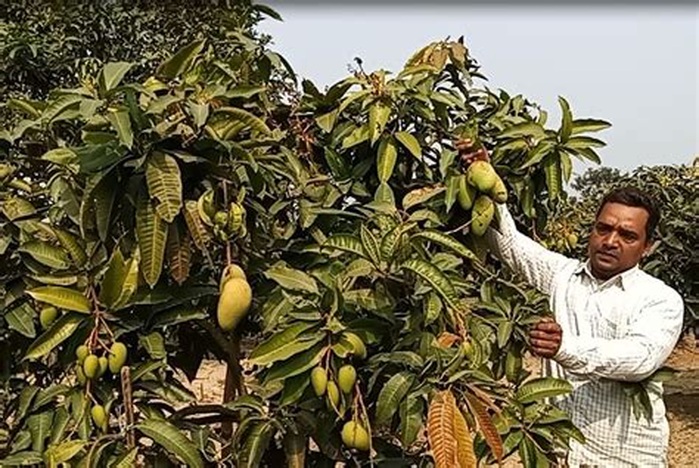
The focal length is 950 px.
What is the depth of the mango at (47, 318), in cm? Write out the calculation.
Edges: (47, 306), (47, 328)
True size ≈ 3.9 cm
Size in the image = 328 - 306 = 22 px
Depth = focal length · true size / size in the image = 950 · 3.9 / 22 = 168.4 cm
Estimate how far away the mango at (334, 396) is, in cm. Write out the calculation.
Edges: (331, 380), (335, 410)
True size ≈ 4.6 cm
Size in the image = √((335 - 331)² + (410 - 380)²) = 30 px
Depth = focal length · true size / size in the image = 950 · 4.6 / 30 = 145.7 cm
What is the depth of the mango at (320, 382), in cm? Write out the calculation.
Edges: (319, 365), (319, 396)
True size ≈ 4.6 cm
Size in the image = 396 - 365 = 31 px
Depth = focal length · true size / size in the image = 950 · 4.6 / 31 = 141.0 cm
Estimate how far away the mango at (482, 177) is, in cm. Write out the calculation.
Edges: (468, 167), (495, 183)
True size ≈ 6.5 cm
Size in the image = √((495 - 468)² + (183 - 167)²) = 31 px
Depth = focal length · true size / size in the image = 950 · 6.5 / 31 = 199.2 cm
